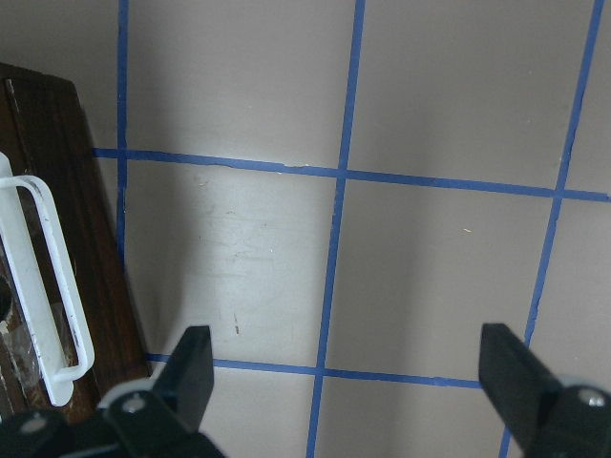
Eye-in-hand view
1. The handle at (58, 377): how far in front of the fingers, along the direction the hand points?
16 centimetres
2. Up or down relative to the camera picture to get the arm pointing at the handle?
Down
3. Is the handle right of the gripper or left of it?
Left
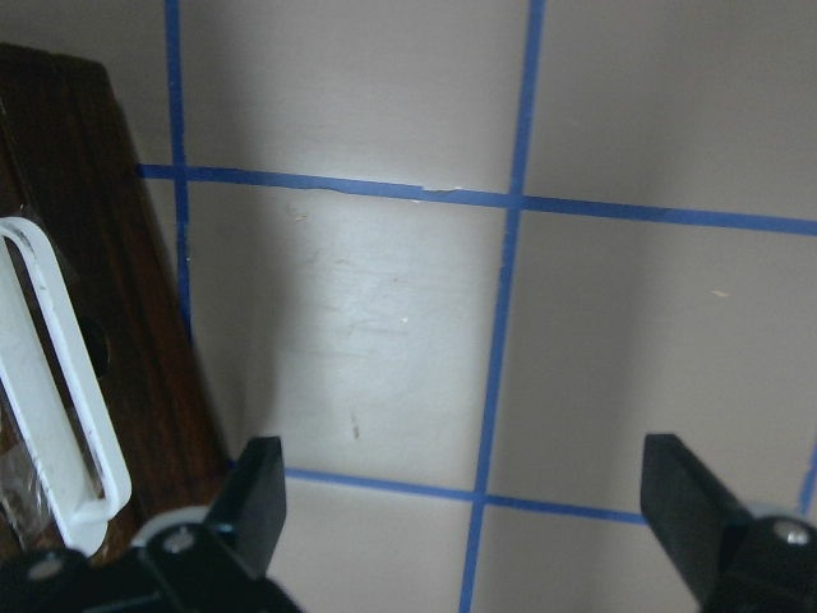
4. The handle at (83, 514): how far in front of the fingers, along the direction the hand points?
13 centimetres
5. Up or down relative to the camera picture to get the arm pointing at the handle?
Down
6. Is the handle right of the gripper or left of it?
Left
